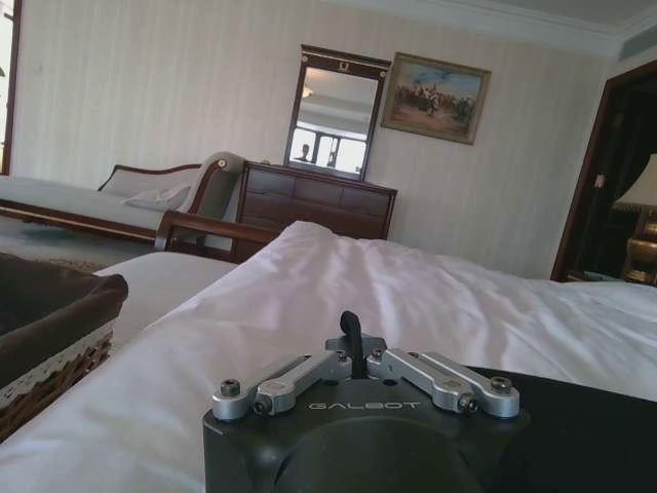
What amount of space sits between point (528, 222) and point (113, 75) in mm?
3718

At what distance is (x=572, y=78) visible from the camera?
332.2 centimetres

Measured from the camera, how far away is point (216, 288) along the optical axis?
52.9cm

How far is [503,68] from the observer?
3.323 meters

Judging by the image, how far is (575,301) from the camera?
46.56 inches

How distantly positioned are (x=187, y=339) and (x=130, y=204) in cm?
285.9

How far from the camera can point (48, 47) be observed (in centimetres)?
330.4

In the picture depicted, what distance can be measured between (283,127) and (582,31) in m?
2.551

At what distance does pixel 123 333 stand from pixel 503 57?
140.82 inches

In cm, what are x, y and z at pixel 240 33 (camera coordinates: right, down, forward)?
(-73.1, -179.9, 330.9)

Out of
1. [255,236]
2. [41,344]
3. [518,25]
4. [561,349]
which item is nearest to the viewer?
[41,344]

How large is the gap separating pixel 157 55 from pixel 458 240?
9.749 feet

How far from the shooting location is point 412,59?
10.887ft

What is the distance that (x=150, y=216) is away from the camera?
281.0cm

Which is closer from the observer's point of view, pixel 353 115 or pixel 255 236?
pixel 255 236

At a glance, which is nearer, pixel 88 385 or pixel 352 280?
pixel 88 385

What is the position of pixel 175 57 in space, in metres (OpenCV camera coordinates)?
(-1.280, -1.618, 3.334)

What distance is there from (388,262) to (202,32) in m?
3.127

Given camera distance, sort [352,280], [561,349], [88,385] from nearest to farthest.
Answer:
[88,385], [561,349], [352,280]

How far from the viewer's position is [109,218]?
9.203 feet

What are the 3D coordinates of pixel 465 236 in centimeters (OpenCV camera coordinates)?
(118.0, -13.9, 353.3)

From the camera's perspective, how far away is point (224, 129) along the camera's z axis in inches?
134.72

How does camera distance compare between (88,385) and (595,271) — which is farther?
(595,271)
